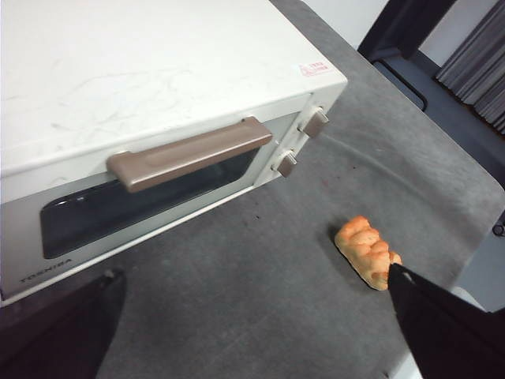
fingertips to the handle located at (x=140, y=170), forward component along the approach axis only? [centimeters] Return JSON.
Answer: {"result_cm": 11.8}
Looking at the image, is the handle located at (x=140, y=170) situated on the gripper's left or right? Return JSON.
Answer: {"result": "left"}
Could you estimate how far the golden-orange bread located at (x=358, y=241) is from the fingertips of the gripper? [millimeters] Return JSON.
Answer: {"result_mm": 401}
